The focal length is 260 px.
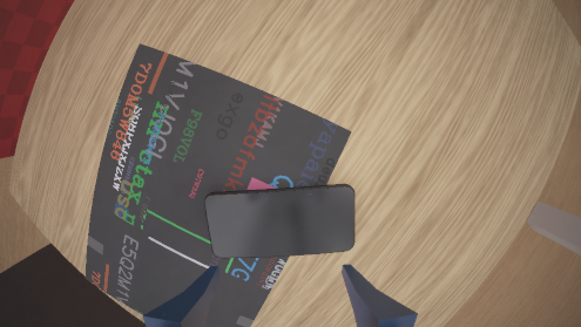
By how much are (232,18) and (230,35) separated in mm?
20

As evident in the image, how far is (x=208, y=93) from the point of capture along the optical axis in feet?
0.821

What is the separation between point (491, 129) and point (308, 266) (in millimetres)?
277

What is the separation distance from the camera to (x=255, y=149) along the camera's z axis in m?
0.259

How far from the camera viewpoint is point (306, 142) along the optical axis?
0.848 feet

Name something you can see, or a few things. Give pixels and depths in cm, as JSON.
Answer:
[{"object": "phone", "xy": [282, 220], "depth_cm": 26.2}]

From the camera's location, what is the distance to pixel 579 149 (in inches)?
40.74

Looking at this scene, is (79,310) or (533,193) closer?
(533,193)

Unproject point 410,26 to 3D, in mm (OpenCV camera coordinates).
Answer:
(130, -149, 239)

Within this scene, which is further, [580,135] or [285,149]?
[580,135]

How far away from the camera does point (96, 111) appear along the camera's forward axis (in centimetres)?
25.1

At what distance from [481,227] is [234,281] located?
12.68 inches

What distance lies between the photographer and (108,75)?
0.804 feet

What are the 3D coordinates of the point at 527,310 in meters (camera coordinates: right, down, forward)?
(1.856, 1.134, 1.226)

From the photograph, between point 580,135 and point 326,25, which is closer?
point 326,25

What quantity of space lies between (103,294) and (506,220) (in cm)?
84.1

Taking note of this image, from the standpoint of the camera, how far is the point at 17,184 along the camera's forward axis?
0.265 m

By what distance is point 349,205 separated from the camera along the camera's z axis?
0.853 feet
